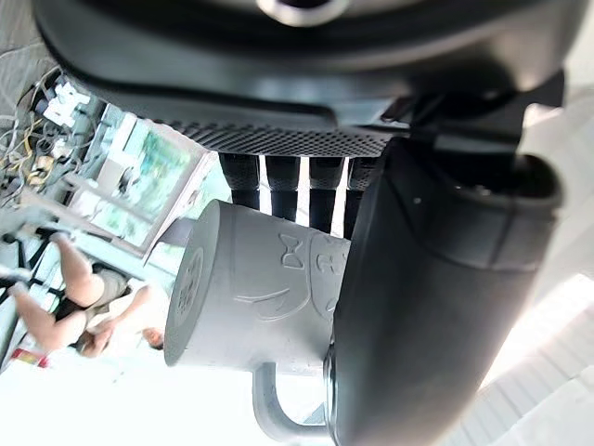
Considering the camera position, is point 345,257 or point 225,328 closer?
point 225,328

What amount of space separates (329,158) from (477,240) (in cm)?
9.1

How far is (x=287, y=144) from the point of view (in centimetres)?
8.5

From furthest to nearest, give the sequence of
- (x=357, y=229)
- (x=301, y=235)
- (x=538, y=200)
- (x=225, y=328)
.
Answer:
1. (x=301, y=235)
2. (x=225, y=328)
3. (x=357, y=229)
4. (x=538, y=200)

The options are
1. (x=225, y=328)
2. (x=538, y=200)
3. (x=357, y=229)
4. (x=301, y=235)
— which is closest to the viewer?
(x=538, y=200)

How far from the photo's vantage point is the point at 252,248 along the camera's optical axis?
10.7cm

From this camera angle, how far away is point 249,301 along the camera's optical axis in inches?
3.91

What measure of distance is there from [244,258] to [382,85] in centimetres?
7.5

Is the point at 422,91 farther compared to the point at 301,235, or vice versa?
the point at 301,235

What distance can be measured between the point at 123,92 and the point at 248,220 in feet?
0.208

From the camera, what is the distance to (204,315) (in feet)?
0.310

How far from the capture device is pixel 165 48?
4.3cm

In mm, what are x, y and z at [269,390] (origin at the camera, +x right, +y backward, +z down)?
(-15, -100, 56)

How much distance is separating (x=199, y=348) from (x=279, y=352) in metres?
0.029

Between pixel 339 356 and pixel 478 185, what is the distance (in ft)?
0.171

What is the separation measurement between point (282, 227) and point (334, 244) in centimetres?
2.5

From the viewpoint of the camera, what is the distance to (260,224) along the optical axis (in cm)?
11.3

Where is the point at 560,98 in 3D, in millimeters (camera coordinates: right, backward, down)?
(42, -46, -23)

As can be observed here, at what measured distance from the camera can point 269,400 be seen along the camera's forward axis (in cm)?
9.9

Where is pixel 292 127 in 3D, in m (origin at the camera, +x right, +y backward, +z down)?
(-0.004, -0.063, -0.024)

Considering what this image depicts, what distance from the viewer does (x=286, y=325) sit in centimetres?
10.2

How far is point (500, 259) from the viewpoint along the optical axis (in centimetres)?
4.5

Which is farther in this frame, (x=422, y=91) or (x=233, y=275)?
(x=233, y=275)
